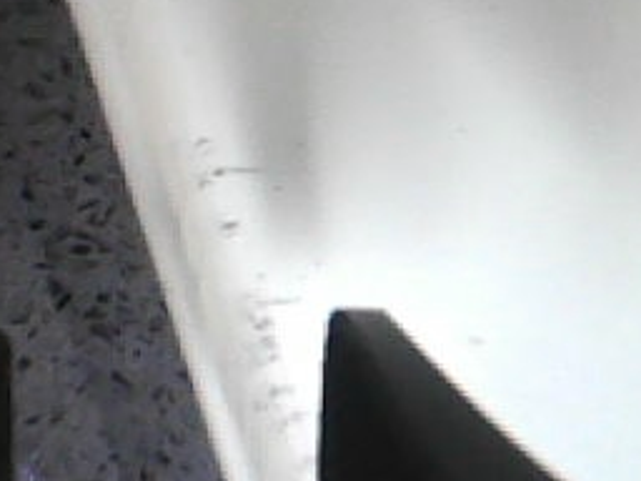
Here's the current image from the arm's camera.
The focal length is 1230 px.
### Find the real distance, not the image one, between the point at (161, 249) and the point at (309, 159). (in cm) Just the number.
2

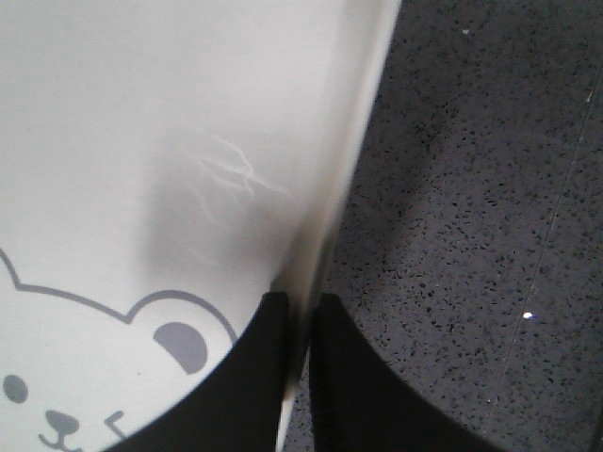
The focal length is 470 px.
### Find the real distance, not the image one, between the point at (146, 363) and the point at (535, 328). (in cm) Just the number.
21

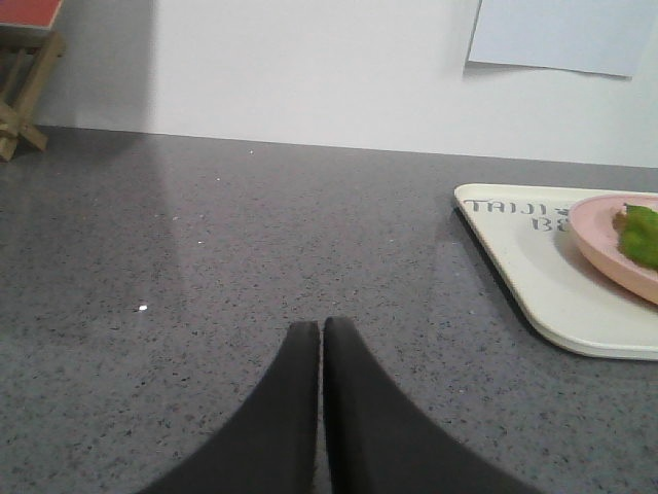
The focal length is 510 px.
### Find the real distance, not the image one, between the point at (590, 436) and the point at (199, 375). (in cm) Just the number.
19

